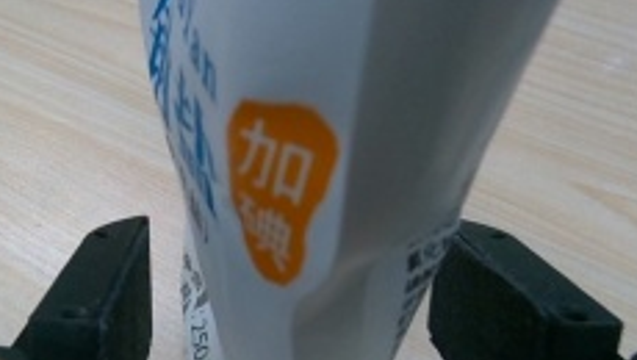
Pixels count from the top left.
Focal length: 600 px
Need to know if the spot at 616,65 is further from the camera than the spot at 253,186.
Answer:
yes
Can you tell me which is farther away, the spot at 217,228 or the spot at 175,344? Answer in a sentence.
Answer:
Between the spot at 217,228 and the spot at 175,344, the one lying at greater depth is the spot at 175,344.
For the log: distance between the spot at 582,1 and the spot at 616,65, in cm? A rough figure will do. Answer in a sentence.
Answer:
Between the spot at 582,1 and the spot at 616,65, the distance is 5 cm.
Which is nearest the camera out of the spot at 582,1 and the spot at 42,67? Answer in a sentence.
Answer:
Of the two, the spot at 582,1 and the spot at 42,67, the one nearest the camera is the spot at 42,67.
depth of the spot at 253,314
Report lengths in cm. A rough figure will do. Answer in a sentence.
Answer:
The spot at 253,314 lies at roughly 7 cm from the camera.
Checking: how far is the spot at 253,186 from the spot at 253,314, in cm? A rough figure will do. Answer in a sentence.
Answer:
From the spot at 253,186 to the spot at 253,314 it is 2 cm.
